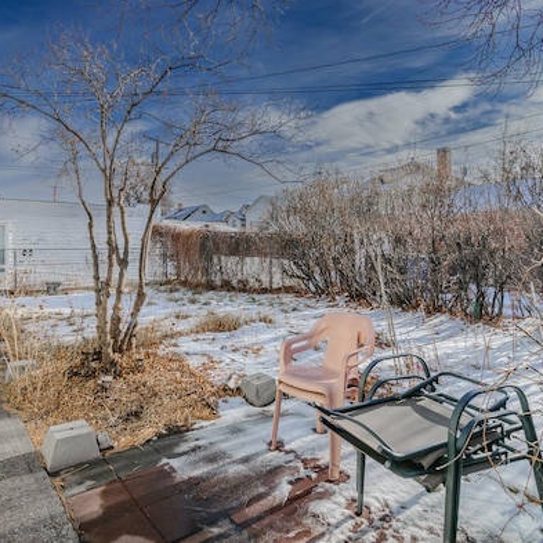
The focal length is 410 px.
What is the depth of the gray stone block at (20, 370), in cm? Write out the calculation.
Edge pixels: (5, 373), (34, 364)
Actual size ~ 26.8 cm
Apparent size = sqrt((34 - 5)**2 + (373 - 364)**2) = 30 px
Depth = focal length * actual size / apparent size = 410 * 26.8 / 30 = 366.3 cm
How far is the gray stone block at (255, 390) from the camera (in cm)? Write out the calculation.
Edge pixels: (239, 389), (276, 389)
Actual size ~ 30.6 cm
Apparent size = 276 - 239 = 37 px
Depth = focal length * actual size / apparent size = 410 * 30.6 / 37 = 339.1 cm
